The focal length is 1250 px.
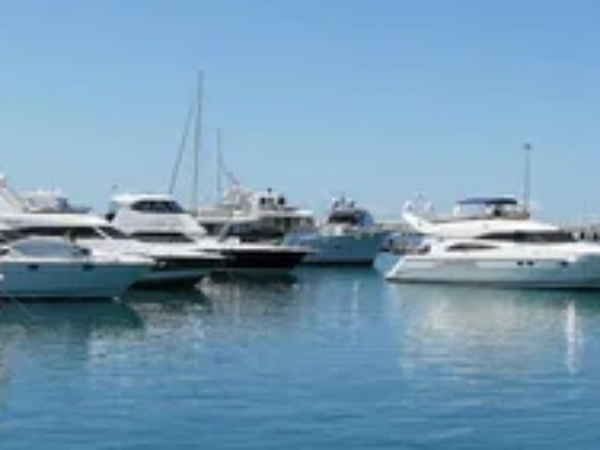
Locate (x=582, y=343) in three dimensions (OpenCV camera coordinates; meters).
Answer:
(8.90, 3.74, 38.69)

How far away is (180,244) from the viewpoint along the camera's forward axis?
229 feet

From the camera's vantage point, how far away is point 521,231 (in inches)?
2627

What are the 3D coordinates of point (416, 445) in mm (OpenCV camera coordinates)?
(1942, 3677, 20757)

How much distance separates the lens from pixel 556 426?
2275cm

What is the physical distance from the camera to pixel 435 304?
5452 cm

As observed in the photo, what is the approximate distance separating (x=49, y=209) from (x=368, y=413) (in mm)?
58878

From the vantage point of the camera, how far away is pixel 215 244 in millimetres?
72250

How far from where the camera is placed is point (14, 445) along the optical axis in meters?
21.5

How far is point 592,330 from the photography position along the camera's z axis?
43151 mm

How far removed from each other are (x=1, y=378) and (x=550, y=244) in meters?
40.6

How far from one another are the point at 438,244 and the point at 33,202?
26.6 meters

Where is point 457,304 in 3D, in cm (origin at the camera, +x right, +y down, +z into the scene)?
(691, 350, 5444)

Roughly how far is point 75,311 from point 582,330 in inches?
772

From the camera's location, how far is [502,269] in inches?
2495

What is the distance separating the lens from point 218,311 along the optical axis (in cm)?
5116

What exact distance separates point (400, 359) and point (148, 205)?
40478mm
